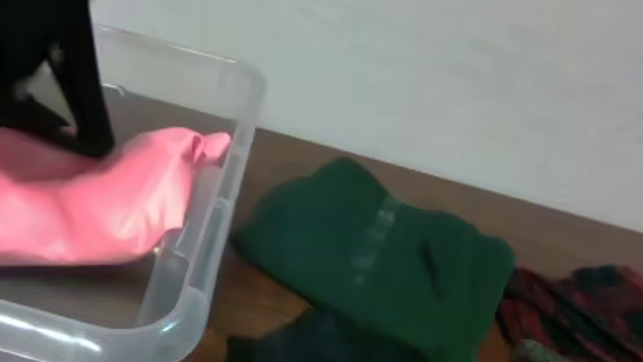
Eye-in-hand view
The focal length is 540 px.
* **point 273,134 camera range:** 24.0 inches.
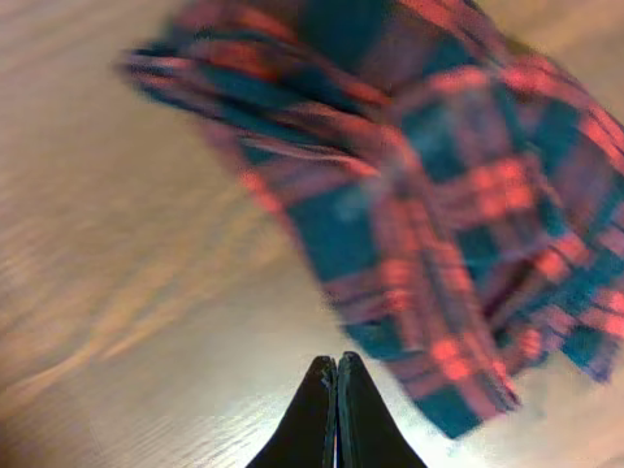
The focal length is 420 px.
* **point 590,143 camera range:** 8.9 inches.
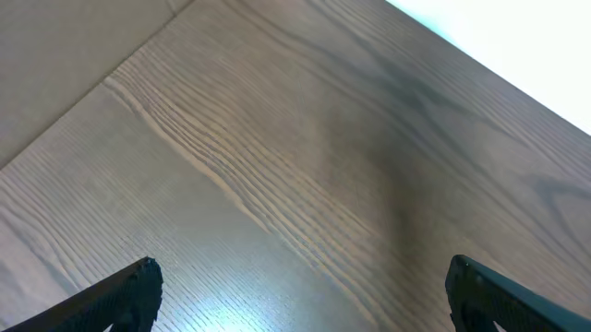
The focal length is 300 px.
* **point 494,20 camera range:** 13.9 inches.
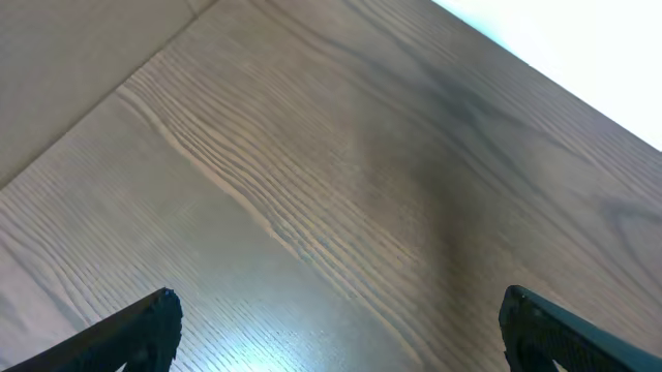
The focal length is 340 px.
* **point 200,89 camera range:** 15.9 inches.
